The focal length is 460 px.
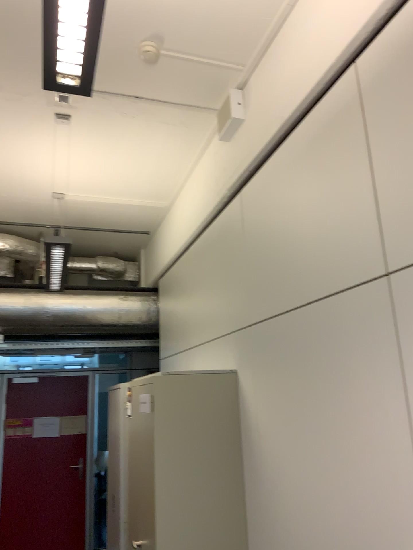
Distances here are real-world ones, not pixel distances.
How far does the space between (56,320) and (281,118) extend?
129 inches

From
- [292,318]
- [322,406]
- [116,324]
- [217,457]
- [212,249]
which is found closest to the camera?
[322,406]

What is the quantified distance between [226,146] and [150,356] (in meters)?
2.70

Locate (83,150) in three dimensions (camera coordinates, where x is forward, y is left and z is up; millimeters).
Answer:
(3340, 885, 865)

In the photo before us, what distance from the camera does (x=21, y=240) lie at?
4.72 meters

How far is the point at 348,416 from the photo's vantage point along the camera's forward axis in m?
1.71

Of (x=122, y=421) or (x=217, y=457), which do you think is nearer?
(x=217, y=457)

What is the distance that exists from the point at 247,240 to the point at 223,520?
1542 millimetres

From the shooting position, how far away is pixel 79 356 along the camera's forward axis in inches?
185

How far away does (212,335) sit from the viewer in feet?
10.7

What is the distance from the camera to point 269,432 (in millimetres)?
2344

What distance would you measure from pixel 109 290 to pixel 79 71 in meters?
3.55

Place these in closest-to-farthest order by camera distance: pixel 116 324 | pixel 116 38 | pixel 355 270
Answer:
1. pixel 355 270
2. pixel 116 38
3. pixel 116 324

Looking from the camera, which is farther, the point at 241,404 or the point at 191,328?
the point at 191,328

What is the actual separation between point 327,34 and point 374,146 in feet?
2.13

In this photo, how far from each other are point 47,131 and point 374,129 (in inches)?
88.7

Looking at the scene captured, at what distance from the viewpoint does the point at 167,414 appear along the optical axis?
253cm

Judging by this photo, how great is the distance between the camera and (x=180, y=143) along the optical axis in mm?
3340

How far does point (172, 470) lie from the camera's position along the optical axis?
2.45 metres

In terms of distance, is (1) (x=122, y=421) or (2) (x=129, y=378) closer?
(1) (x=122, y=421)

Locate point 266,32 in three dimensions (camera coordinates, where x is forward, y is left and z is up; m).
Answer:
(2.37, -0.32, 1.22)

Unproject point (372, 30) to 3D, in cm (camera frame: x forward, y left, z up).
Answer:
(166, -60, 87)

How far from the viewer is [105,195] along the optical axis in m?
4.09
